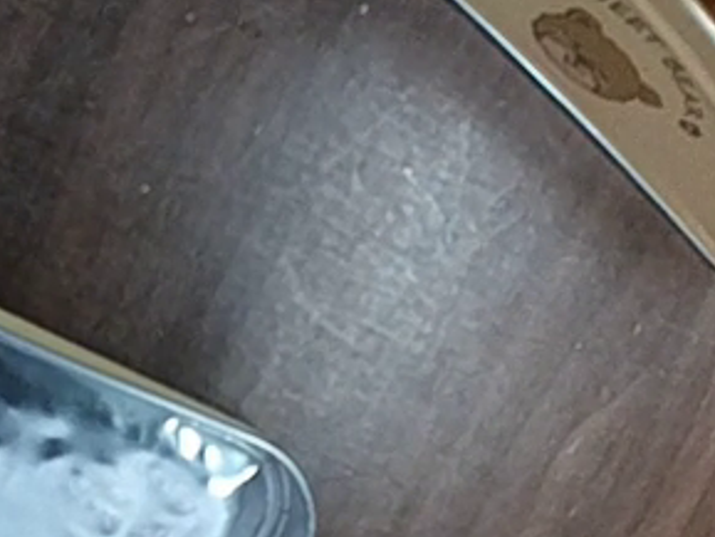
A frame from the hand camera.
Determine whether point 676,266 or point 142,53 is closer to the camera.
Point 142,53.
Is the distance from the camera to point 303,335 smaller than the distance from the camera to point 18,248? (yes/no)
No.
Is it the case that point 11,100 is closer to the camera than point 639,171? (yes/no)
Yes.
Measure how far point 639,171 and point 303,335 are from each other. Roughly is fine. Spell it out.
Eighty-three millimetres.
